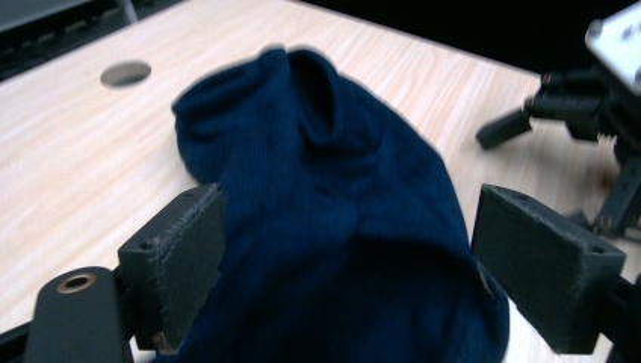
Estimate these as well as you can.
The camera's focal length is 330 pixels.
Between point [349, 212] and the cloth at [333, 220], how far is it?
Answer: 0.6 in.
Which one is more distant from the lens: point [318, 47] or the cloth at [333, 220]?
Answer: Point [318, 47].
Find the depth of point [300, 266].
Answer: 7.3 in.
